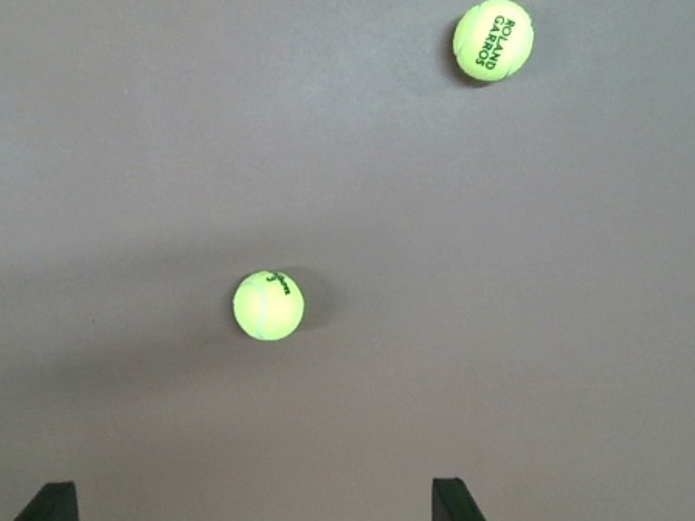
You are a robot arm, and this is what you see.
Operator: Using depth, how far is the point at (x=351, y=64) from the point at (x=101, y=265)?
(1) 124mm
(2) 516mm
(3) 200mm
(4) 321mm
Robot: 4
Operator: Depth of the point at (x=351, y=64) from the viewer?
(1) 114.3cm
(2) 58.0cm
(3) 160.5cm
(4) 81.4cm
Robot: 2
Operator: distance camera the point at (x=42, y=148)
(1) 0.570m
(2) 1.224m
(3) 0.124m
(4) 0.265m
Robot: 1
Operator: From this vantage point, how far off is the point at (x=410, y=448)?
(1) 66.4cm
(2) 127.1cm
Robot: 1
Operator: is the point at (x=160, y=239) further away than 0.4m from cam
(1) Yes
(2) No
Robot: 1
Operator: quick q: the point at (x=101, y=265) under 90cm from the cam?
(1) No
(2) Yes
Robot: 2
